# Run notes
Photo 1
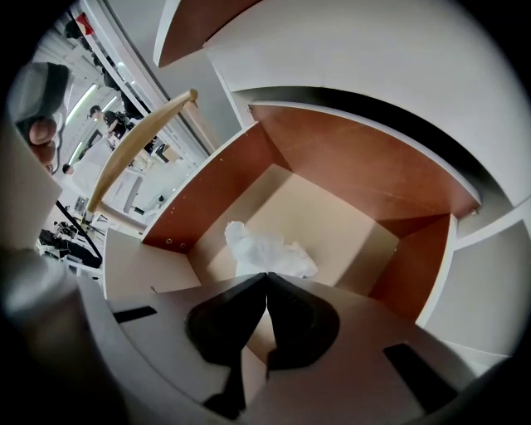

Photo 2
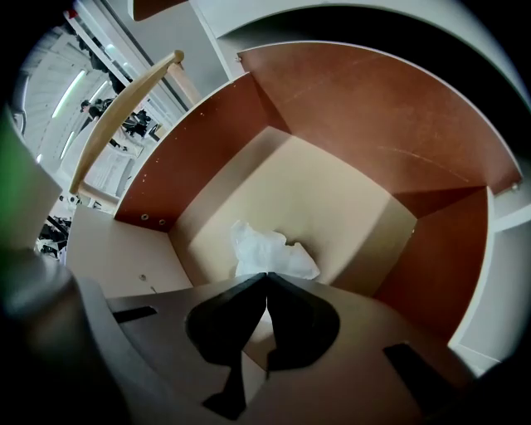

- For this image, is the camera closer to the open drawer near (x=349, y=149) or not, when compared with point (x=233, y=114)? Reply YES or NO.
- YES
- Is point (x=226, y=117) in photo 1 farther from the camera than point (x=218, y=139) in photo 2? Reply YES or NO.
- YES
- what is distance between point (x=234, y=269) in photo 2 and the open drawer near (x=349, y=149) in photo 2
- Approx. 8.0 in
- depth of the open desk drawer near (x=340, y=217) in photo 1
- Approx. 7.1 in
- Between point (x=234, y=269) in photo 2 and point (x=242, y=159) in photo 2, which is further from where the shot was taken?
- Point (x=242, y=159) in photo 2
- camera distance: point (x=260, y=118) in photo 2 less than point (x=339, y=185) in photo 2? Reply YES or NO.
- NO
